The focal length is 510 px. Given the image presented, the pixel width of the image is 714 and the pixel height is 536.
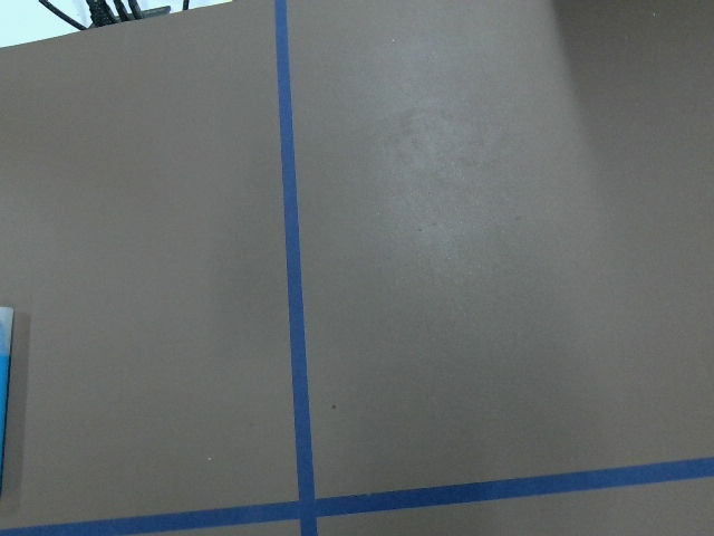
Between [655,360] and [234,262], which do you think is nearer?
[655,360]

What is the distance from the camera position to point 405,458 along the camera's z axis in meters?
0.313

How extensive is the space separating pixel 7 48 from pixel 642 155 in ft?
1.757

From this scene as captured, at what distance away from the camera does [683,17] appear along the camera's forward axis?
0.381 m

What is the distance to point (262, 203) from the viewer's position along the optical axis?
379 mm

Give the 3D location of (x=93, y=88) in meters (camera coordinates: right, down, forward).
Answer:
(-0.223, -0.149, 0.433)

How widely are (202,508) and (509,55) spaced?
382 millimetres

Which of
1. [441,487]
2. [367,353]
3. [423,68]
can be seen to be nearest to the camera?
[441,487]

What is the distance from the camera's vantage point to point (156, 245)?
380 millimetres

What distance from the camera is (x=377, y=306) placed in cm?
34.4

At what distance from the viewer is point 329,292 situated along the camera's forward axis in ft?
1.152

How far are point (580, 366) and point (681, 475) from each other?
7.8cm

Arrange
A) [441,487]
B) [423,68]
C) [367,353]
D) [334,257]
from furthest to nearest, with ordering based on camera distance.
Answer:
[423,68] > [334,257] > [367,353] > [441,487]

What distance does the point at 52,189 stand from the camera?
408mm

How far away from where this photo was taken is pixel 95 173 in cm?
40.7

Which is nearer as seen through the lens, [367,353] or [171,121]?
[367,353]

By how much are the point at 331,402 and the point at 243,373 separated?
6.3cm

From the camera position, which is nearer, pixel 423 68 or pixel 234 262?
pixel 234 262

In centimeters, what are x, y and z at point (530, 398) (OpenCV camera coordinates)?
(10.6, 8.0, 31.4)

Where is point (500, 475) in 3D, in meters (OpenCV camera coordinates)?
(0.084, 0.123, 0.303)

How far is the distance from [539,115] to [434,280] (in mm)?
145

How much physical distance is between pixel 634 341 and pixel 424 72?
242 mm

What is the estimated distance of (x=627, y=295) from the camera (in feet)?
1.067
